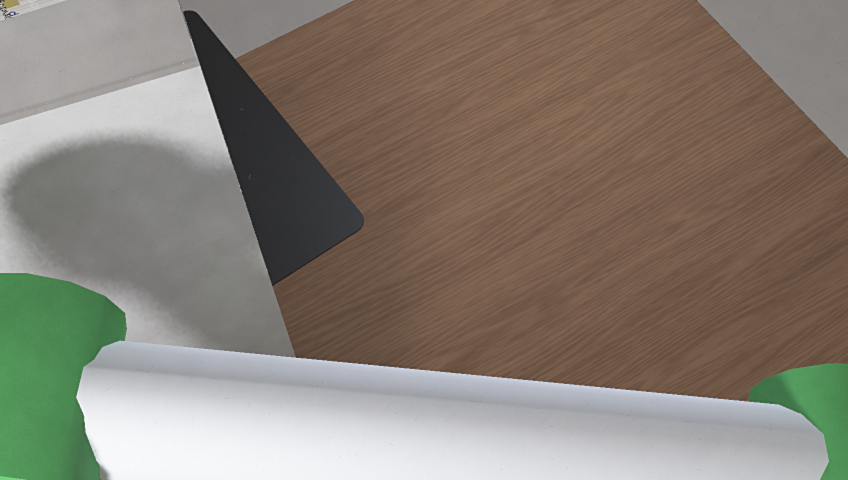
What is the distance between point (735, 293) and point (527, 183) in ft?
0.928

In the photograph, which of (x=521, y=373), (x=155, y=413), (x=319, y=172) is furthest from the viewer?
(x=319, y=172)

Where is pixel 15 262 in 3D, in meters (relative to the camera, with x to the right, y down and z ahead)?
(-0.293, 0.016, 0.818)

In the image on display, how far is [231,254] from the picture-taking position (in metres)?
0.911

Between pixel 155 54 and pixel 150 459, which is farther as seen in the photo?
pixel 155 54

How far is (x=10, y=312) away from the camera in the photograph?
2.040ft

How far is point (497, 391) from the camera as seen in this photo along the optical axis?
27.46 inches

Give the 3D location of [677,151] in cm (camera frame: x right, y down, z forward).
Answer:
(31.8, -11.1, 143.1)

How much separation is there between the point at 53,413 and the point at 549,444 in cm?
28.6

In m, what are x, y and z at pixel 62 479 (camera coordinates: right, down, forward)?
(-0.190, 0.126, 0.600)

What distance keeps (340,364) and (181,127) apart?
0.195 metres

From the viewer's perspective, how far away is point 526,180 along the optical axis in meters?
1.417

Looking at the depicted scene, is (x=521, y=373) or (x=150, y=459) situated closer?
(x=150, y=459)

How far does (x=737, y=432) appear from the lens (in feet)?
2.371

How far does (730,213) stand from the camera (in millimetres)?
1387

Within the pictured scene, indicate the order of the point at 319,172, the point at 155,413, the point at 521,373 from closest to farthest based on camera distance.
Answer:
the point at 155,413 < the point at 521,373 < the point at 319,172

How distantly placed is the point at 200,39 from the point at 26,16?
815mm

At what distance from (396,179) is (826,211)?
0.526 m

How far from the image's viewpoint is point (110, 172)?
2.517 ft

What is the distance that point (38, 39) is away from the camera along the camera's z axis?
72.2 cm

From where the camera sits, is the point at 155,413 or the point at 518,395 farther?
the point at 518,395

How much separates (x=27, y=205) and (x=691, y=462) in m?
0.466

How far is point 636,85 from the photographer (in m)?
1.481
